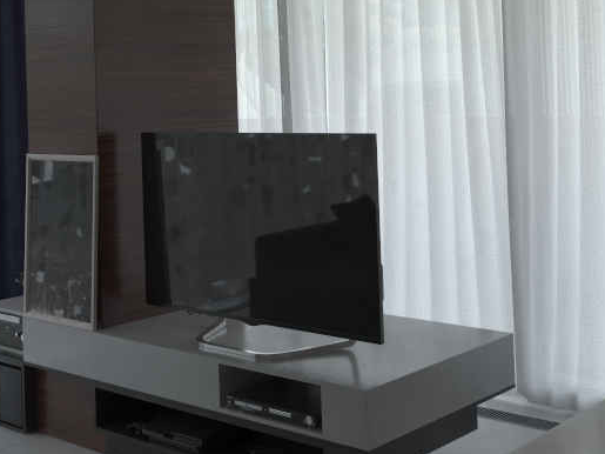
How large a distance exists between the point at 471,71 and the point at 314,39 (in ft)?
3.37

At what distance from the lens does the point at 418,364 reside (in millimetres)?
3628

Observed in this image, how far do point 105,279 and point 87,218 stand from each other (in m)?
0.26

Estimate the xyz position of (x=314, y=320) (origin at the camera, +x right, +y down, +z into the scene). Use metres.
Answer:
(0.04, 0.32, 3.76)

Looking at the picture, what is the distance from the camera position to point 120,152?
171 inches

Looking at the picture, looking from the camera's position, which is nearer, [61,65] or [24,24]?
[61,65]

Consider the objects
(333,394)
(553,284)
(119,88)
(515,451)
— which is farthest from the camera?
(553,284)

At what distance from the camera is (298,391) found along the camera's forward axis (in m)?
3.81

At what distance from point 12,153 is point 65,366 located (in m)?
1.81

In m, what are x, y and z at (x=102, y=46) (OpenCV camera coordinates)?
(-0.82, -0.74, 4.23)

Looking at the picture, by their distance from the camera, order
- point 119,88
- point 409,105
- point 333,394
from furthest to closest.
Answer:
point 409,105
point 119,88
point 333,394

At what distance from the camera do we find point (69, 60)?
14.2ft

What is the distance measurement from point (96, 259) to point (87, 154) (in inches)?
16.8

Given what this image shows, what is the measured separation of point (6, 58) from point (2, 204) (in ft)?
2.64

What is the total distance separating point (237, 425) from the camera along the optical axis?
378 centimetres

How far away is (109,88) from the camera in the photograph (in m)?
4.28

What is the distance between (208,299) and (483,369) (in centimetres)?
108

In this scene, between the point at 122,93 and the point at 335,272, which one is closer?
the point at 335,272

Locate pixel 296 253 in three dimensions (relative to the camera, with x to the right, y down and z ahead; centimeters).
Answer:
(-2, 9, 377)

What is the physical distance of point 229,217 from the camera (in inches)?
157

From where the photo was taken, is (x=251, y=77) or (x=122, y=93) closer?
(x=122, y=93)

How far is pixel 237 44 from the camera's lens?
577cm

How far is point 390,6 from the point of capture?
5008 millimetres
